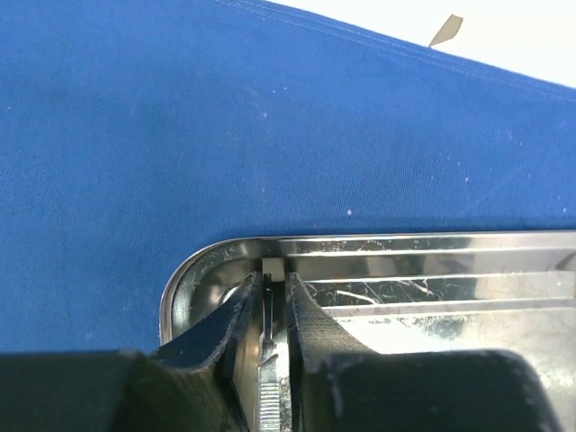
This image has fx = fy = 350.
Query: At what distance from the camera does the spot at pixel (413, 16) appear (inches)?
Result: 5.6
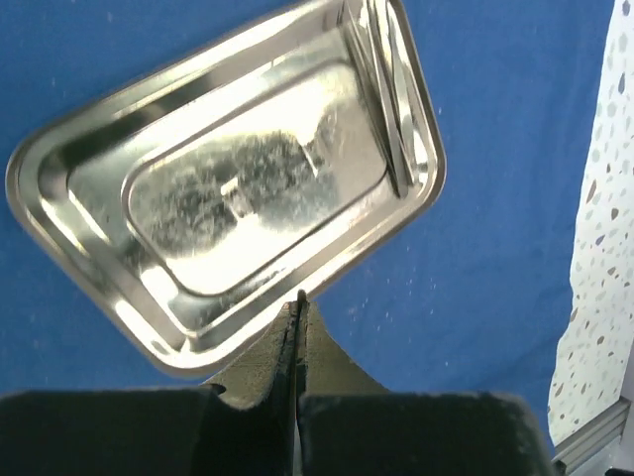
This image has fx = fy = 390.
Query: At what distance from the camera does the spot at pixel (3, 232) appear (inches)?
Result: 7.1
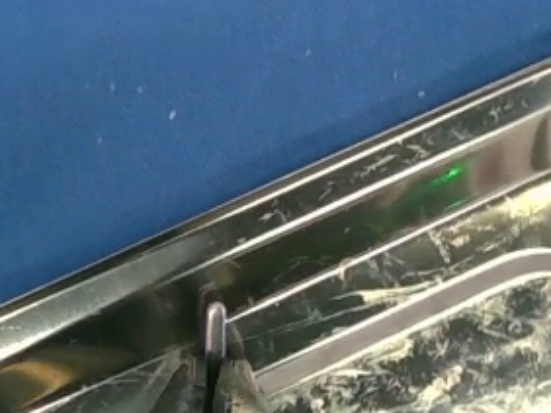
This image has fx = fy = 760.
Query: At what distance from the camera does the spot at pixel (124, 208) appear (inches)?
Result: 5.7
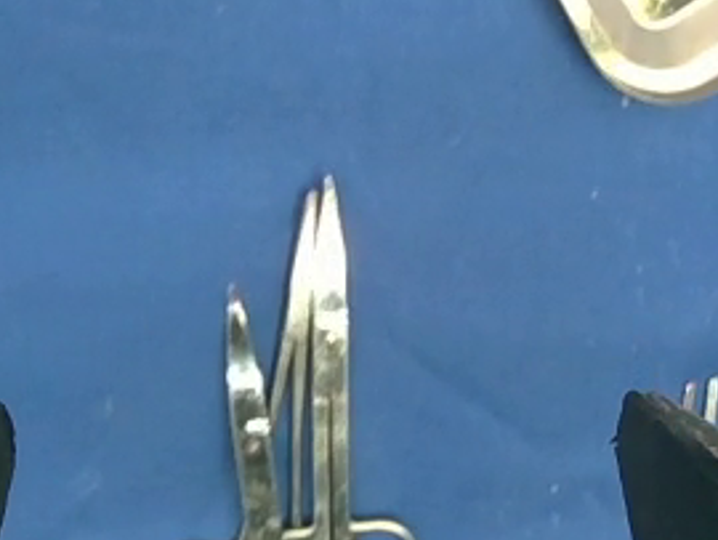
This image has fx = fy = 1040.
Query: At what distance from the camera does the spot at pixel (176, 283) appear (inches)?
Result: 11.5
